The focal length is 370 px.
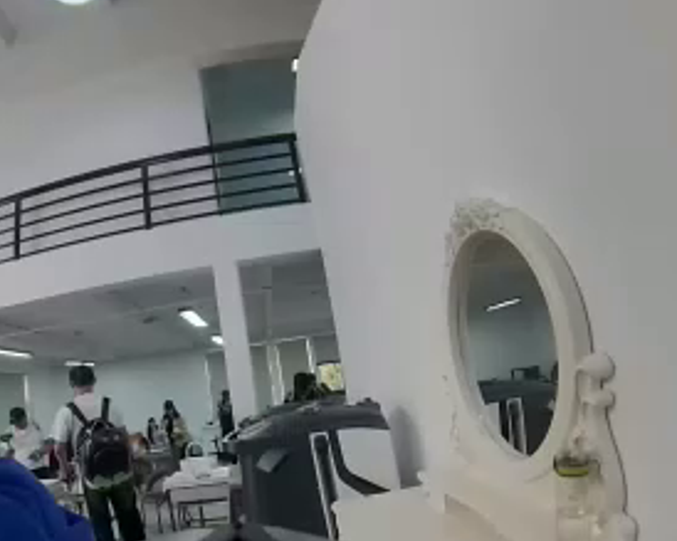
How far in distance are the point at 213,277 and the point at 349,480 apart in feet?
8.031

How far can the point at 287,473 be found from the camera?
133.3 cm

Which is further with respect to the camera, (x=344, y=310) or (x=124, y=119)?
(x=124, y=119)

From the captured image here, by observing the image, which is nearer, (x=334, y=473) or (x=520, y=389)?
(x=520, y=389)

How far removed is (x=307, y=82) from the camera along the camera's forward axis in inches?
110.44

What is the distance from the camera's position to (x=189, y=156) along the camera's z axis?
3.609m

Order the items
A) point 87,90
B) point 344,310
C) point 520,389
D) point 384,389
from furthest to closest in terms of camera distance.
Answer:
point 87,90
point 344,310
point 384,389
point 520,389

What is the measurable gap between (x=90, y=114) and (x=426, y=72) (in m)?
3.910

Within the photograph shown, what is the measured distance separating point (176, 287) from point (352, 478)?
2.697m

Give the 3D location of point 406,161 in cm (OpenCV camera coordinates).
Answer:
(25.9, -40.7, 145.4)

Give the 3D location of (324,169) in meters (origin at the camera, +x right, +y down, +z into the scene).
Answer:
(-0.084, -0.729, 2.743)

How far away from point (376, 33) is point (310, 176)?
1.850 metres

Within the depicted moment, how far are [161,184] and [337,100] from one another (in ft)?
7.026

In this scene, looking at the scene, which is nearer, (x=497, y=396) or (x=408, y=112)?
(x=497, y=396)

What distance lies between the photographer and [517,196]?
88.4 centimetres

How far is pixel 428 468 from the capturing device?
140.1 centimetres

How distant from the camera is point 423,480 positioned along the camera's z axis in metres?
1.100

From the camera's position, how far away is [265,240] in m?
3.332

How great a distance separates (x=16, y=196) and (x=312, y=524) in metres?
4.148

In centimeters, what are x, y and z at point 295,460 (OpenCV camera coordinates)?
(-14.6, 74.8, 135.6)

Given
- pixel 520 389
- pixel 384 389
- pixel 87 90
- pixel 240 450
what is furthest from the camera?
pixel 87 90

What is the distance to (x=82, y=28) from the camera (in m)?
3.733

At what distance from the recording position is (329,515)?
1.291 m
